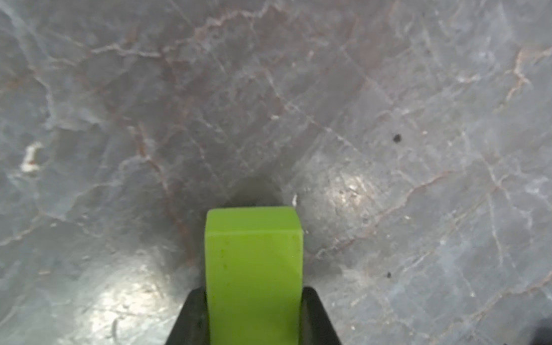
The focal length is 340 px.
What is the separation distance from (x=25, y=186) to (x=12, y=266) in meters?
0.024

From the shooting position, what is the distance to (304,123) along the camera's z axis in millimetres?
96

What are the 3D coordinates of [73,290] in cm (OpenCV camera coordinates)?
(-6.1, 3.2, 10.1)

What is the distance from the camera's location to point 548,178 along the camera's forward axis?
0.381 ft

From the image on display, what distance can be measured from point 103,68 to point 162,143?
0.078 feet

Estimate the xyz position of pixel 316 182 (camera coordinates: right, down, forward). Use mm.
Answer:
(12, 2, 103)

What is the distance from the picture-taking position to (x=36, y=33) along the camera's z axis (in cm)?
7.7

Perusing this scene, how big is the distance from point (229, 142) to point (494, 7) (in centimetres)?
8.4

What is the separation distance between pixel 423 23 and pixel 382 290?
0.080 m

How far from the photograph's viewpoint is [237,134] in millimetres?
94

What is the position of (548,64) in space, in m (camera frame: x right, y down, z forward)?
(0.082, -0.031, 0.103)

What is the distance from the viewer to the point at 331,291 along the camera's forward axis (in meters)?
0.116

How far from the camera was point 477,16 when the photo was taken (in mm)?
94

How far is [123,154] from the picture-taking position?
91 mm

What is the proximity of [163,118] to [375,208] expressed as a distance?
0.227ft

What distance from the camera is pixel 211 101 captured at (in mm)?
90

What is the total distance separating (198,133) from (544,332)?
14.2cm

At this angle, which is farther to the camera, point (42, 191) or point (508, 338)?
point (508, 338)

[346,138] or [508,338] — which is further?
[508,338]

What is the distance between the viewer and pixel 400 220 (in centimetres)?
11.2
